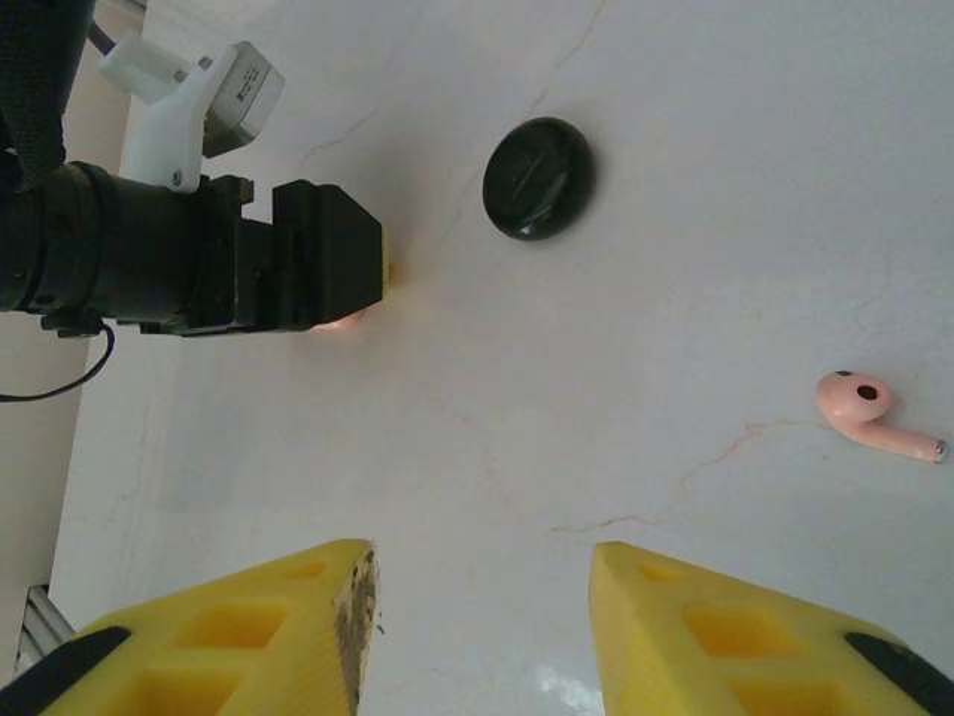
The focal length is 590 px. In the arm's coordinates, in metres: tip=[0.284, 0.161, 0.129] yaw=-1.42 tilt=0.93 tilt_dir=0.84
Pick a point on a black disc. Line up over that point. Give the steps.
Black disc: pixel (538, 178)
Going straight down, the gripper lands at: (728, 524)
Error right in the picture ≈ -0.056 m
Error up in the picture ≈ 0.129 m
Picture right, in the arm's axes = (cos(yaw), sin(yaw)) = (cos(-1.42), sin(-1.42)) = (0.150, -0.989)
Picture up, in the arm's axes = (-sin(yaw), cos(yaw)) = (0.989, 0.150)
Move = error right * picture right + error up * picture up = -0.056 * (0.150, -0.989) + 0.129 * (0.989, 0.150) = (0.119, 0.075) m
New position = tip + move = (0.284, 0.161) + (0.119, 0.075) = (0.403, 0.236) m
Length of the move = sqrt(0.119^2 + 0.075^2) = 0.141 m
Lined up before the move (within 0.02 m)? 0.141 >= 0.02, so no
